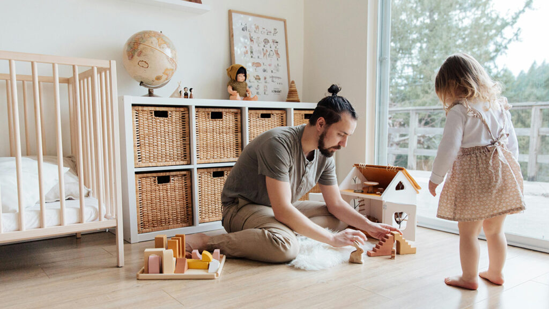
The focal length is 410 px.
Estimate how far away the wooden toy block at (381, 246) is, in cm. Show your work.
Endpoints: (367, 255), (393, 236)
Actual size ≈ 14.6 cm
Apparent size = sqrt((393 - 367)^2 + (255 - 236)^2) = 32 px
Depth = focal length * actual size / apparent size = 410 * 14.6 / 32 = 187.1 cm
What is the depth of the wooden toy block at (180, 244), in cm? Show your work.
Endpoints: (178, 234), (179, 257)
Actual size ≈ 9.7 cm
Apparent size = sqrt((179 - 178)^2 + (257 - 234)^2) = 23 px
Depth = focal length * actual size / apparent size = 410 * 9.7 / 23 = 172.9 cm
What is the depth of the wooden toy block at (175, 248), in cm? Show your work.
Endpoints: (176, 238), (176, 258)
Actual size ≈ 8.1 cm
Apparent size = 258 - 238 = 20 px
Depth = focal length * actual size / apparent size = 410 * 8.1 / 20 = 166.1 cm
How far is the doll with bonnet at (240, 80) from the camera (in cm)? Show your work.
Endpoints: (241, 64), (241, 100)
Actual size ≈ 22.8 cm
Apparent size = 100 - 64 = 36 px
Depth = focal length * actual size / apparent size = 410 * 22.8 / 36 = 259.7 cm
